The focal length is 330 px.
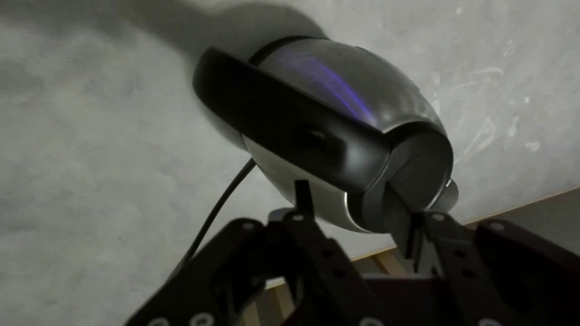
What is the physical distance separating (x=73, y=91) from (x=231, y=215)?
234 mm

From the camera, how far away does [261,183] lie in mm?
450

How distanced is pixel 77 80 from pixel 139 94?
0.191ft

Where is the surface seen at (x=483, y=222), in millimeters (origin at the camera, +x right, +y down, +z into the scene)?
(70, 21, 120)

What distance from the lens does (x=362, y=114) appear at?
0.23 metres

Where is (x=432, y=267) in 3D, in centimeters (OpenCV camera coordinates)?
(4.4, 3.2, 10.2)

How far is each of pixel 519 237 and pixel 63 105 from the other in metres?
0.40

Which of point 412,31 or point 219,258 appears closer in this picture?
point 219,258

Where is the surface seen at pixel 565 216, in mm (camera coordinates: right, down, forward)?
(573, 108, 693)

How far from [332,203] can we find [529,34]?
45.3cm

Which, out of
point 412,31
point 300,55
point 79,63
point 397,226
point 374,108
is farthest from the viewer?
point 412,31

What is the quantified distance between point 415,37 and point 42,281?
561 millimetres

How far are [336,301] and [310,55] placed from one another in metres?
0.25

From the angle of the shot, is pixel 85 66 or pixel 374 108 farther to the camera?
pixel 85 66

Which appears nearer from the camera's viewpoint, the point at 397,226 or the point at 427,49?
the point at 397,226

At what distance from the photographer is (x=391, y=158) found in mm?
210

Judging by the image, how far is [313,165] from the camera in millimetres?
197

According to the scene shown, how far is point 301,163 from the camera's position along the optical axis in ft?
0.65

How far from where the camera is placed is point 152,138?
1.251ft

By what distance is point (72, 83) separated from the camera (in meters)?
0.34

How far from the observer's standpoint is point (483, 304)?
7.5 cm

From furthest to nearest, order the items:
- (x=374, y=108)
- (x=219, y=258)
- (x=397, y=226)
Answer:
1. (x=374, y=108)
2. (x=397, y=226)
3. (x=219, y=258)

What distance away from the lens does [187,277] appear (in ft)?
0.30
